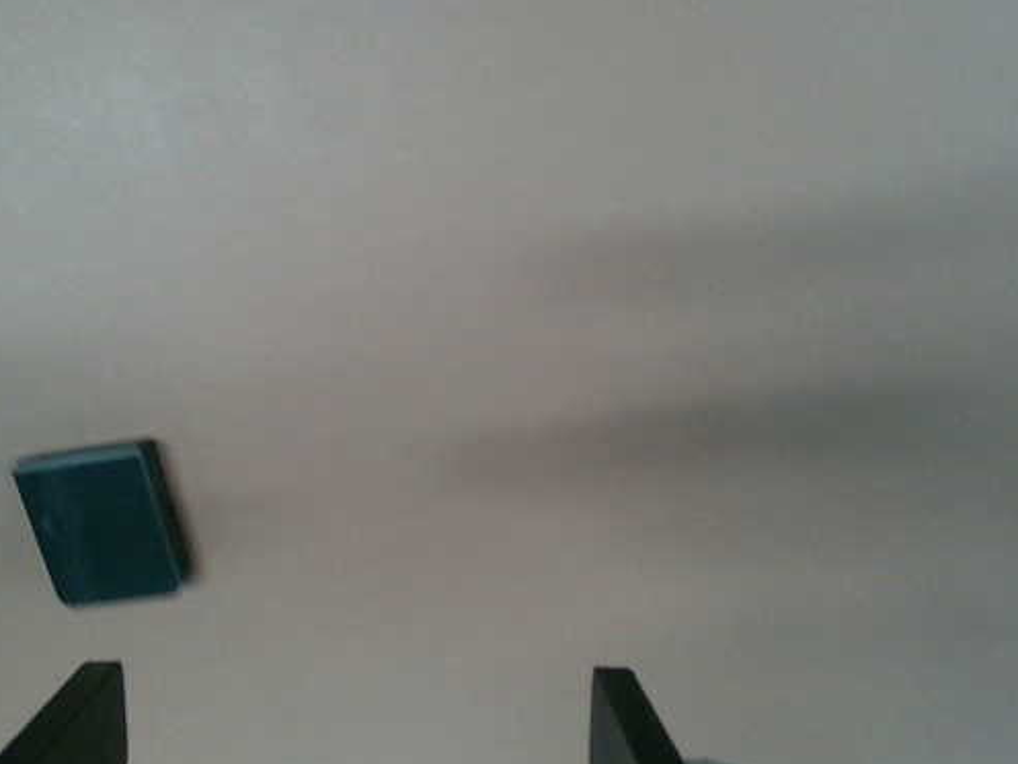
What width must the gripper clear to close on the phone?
7.5 centimetres

